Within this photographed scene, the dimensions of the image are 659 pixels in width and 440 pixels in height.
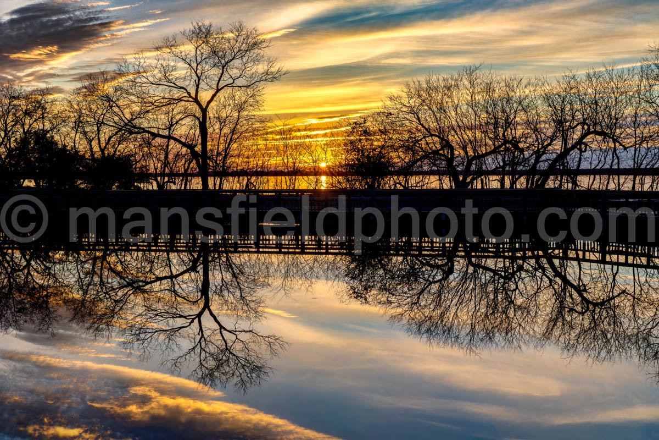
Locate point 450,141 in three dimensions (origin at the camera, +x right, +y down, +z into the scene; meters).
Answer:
(5.57, -3.62, 31.53)

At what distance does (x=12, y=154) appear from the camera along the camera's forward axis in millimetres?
40312

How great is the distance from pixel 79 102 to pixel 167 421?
49913 millimetres

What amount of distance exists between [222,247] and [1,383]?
39.2ft

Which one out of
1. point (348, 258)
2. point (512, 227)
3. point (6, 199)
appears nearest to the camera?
point (348, 258)

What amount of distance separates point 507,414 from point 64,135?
50.4 m

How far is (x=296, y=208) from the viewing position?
2633 cm

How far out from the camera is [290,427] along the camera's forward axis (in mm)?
5309

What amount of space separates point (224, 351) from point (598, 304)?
5785mm

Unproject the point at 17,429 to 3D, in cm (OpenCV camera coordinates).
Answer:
(-234, 157, 515)

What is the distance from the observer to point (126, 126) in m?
31.6

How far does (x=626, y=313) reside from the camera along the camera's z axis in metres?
9.63

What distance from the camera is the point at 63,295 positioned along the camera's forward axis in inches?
440

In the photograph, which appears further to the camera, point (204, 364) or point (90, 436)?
point (204, 364)

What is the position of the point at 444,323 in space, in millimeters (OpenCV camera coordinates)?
(1519, 1366, 9102)

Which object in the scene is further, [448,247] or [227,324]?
[448,247]

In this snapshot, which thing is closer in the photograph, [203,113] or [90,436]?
[90,436]

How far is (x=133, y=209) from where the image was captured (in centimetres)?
2677

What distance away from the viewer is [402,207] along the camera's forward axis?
2470 cm

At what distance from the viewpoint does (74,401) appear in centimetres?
578

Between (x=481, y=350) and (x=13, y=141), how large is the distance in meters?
42.8

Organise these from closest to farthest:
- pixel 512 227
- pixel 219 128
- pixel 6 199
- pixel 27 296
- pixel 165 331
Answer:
pixel 165 331 → pixel 27 296 → pixel 512 227 → pixel 6 199 → pixel 219 128

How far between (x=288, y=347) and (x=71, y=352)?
7.82ft
